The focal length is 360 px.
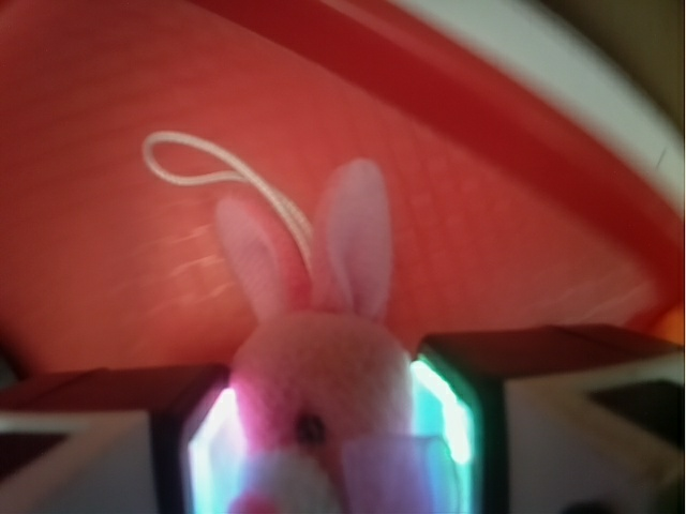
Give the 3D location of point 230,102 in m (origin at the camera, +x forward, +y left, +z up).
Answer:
(0.091, 0.025, 0.042)

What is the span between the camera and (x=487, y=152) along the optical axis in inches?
3.82

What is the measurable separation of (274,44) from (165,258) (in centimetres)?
6.4

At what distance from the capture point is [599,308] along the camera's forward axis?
0.328ft

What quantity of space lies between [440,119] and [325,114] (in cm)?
3.2

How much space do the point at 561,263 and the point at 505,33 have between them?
7.3 centimetres

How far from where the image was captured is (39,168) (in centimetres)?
8.5

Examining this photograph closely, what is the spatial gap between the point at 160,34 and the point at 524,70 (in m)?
0.106

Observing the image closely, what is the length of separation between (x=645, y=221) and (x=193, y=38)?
13.9 cm

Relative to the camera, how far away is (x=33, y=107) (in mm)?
85

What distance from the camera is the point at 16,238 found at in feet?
0.277

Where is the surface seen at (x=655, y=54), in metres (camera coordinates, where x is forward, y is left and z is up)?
(0.104, -0.114, 0.072)

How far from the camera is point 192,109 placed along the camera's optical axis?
9.0cm

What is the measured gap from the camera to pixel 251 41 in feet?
0.298

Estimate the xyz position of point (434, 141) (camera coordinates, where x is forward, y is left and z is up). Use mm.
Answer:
(95, -30, 33)

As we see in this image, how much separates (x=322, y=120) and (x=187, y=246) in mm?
48

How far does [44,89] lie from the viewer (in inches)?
3.35

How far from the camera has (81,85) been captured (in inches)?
3.39
